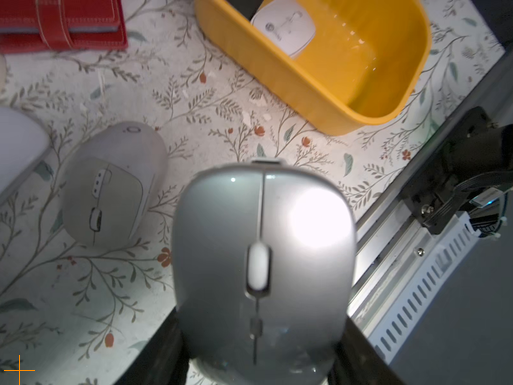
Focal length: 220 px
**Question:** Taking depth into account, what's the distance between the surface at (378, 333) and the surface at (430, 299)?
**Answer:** 8.3 centimetres

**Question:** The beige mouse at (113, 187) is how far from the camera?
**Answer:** 16.4 centimetres

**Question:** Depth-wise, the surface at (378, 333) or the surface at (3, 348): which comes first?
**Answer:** The surface at (3, 348)

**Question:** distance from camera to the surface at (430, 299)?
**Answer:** 26.7 centimetres

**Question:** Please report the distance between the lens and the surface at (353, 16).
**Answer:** 26.6 centimetres

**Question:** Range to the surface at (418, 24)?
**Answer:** 23.2 centimetres

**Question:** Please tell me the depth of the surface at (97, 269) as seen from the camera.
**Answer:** 18.7 centimetres

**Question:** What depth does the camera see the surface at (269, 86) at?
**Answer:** 23.4 centimetres

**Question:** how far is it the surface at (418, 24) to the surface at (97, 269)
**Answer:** 39.3 centimetres

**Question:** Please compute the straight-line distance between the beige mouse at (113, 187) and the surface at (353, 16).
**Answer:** 32.0 centimetres

